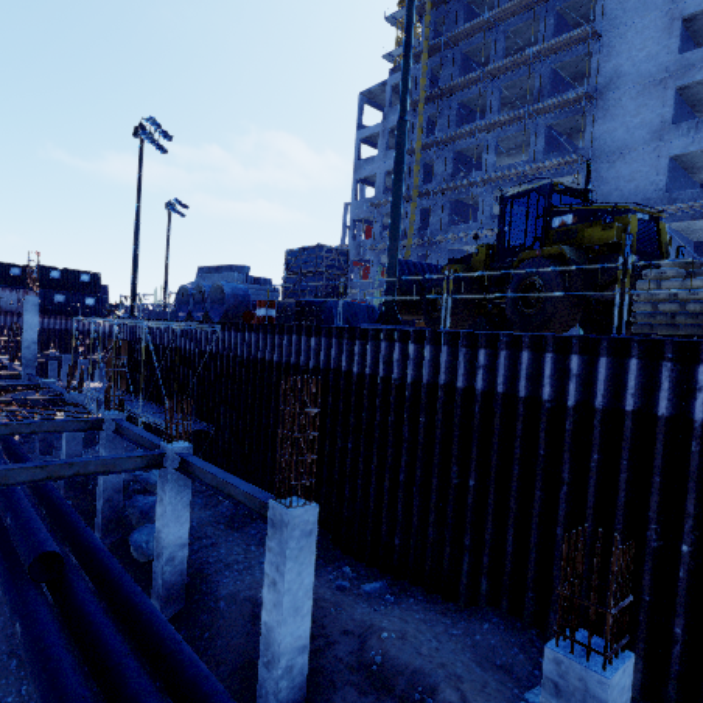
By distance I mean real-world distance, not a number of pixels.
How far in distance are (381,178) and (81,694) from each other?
4587cm

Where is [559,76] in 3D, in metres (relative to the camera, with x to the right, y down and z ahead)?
(15.31, -20.18, 36.75)

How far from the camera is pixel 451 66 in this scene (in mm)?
41623

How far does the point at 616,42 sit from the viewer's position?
31.8 m

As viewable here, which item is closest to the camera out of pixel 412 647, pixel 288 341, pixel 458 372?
pixel 412 647

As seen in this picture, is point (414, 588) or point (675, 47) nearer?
point (414, 588)

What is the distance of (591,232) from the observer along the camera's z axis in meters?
11.6

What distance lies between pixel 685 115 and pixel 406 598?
35.5 meters

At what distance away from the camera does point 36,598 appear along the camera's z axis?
10108 millimetres

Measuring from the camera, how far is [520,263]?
42.9ft

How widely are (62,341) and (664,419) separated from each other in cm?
5382

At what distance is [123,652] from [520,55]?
40298 mm

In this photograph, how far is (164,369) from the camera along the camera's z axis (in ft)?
78.0

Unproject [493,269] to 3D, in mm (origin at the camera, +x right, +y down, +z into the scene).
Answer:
(4240, -2419, 14775)

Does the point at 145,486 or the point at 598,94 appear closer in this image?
the point at 145,486

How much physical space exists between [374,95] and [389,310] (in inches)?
1734

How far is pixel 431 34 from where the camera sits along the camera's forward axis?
4342 centimetres

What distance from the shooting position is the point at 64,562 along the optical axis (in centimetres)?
1168

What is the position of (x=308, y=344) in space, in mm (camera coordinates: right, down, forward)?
(-1312, -209, 15438)

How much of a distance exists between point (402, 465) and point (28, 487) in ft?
45.9

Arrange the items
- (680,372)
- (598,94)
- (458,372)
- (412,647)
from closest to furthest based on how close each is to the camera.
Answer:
(680,372), (412,647), (458,372), (598,94)

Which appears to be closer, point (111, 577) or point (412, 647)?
point (412, 647)

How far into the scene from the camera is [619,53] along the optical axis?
31600mm
